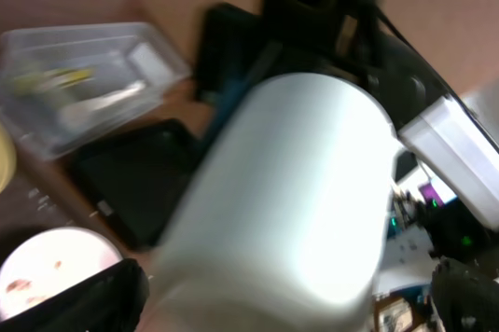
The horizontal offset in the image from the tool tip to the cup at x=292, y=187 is 0.3 cm to the right.
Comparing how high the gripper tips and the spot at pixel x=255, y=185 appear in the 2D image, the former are lower.
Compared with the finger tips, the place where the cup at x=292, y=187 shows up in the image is higher.
